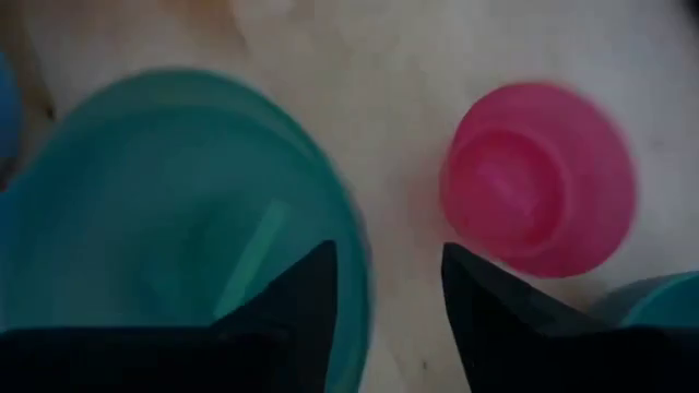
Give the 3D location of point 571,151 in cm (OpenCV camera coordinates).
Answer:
(15.1, -3.3, 24.5)

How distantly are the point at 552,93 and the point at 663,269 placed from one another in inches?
6.17

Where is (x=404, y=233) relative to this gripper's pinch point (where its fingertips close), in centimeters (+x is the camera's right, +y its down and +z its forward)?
(2.4, 0.5, 13.0)

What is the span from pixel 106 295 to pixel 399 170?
18.6cm

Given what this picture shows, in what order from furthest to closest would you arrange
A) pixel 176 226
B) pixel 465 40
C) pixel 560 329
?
1. pixel 465 40
2. pixel 176 226
3. pixel 560 329

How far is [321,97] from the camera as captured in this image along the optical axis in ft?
0.816

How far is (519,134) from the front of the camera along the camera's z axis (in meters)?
0.257

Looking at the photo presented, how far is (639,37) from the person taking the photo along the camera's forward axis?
0.283m

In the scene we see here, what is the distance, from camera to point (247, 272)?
8.00 inches

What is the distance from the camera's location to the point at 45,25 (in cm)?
23.7

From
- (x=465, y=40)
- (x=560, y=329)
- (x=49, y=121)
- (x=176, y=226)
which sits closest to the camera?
(x=560, y=329)

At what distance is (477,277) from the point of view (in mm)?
79

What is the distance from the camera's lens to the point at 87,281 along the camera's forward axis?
179mm

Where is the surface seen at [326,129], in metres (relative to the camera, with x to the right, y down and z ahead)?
(-0.019, -0.048, 0.246)

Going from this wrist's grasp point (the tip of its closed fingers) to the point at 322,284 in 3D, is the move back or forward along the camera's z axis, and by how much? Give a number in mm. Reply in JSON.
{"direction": "back", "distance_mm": 30}

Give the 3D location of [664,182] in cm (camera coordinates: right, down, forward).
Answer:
(23.5, -1.2, 26.5)

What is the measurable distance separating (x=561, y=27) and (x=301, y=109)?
21.5cm

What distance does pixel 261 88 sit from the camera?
0.806 ft

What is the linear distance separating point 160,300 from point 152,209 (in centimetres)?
5.1

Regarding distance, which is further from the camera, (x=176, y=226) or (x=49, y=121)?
(x=49, y=121)

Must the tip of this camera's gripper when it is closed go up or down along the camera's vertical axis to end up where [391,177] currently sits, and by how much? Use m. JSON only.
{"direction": "up", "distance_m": 0.033}

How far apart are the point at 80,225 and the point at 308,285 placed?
0.162 metres

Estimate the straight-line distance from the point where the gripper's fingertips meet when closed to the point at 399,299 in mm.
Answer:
133

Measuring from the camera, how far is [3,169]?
21.8 cm

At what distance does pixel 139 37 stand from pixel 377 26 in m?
0.167

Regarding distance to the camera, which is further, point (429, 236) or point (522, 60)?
point (522, 60)

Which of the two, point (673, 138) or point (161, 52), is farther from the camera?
point (673, 138)
